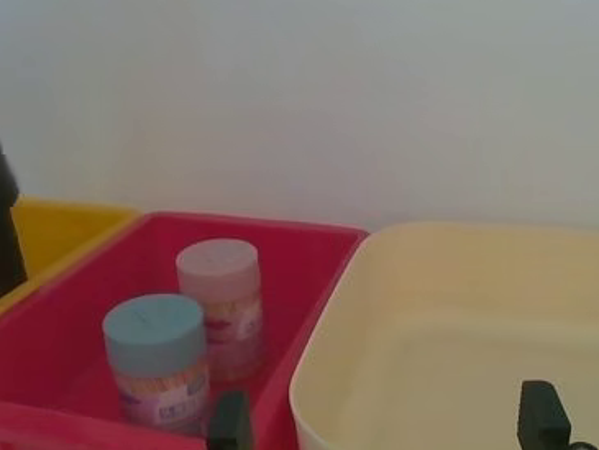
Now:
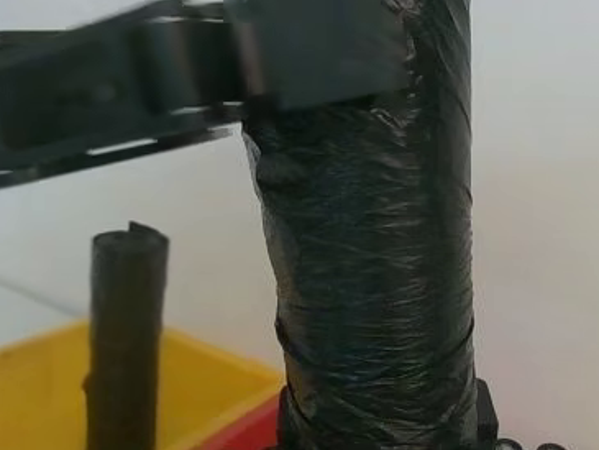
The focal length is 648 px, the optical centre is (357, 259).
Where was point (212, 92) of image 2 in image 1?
moved
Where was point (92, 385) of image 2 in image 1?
out of view
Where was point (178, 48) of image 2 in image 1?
out of view
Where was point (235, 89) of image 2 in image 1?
moved
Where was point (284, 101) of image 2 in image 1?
moved
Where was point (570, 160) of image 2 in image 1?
out of view
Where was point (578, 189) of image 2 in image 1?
out of view
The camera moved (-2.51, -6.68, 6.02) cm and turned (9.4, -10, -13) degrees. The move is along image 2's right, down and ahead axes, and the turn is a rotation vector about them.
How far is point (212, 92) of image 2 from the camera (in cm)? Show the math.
Same point in image 1: it moved, so can't triangulate
Estimated depth: about 10.9 cm
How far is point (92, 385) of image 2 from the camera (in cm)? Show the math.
Same point in image 1: out of view, so can't triangulate
Estimated depth: about 42.0 cm
